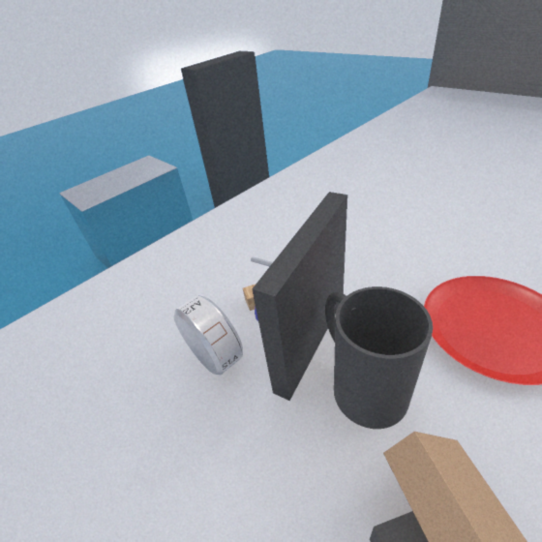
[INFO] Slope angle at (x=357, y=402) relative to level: 90 deg
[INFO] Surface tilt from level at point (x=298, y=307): 90 deg
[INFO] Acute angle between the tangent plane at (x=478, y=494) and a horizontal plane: 47 deg
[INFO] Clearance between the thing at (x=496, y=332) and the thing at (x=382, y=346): 53 millimeters
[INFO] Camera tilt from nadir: 49 deg
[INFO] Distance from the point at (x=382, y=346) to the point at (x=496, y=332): 143 millimeters
